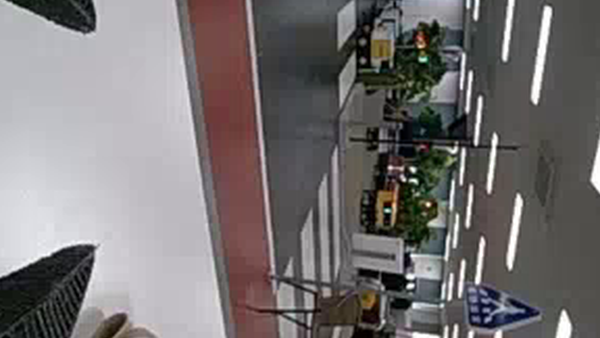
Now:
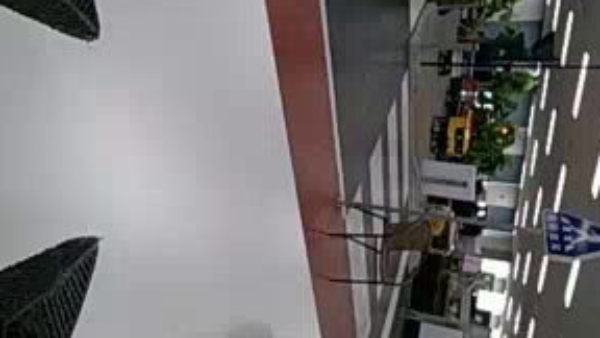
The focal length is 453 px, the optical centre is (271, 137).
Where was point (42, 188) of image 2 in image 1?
out of view
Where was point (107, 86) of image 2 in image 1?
[21, 166]
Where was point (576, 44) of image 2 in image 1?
[486, 126]
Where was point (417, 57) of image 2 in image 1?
[347, 133]
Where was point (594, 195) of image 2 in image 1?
[509, 267]
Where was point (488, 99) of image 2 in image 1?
[413, 173]
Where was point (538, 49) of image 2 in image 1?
[454, 129]
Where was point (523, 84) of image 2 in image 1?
[444, 161]
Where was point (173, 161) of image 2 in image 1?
[86, 240]
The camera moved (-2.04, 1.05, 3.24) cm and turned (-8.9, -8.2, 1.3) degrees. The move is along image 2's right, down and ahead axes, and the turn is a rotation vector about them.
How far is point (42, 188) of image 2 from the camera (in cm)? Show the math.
Same point in image 1: out of view, so can't triangulate
Estimated depth ≈ 36.7 cm
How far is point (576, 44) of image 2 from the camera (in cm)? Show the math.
Same point in image 1: (486, 126)
Lens distortion: small
Without the rotation = (486, 126) rotated by (8.9, 8.2, -1.3) degrees = (576, 44)
Shift in x = 576 - 576 = 0 px, too small to triangulate
Estimated depth ≈ 851.4 cm
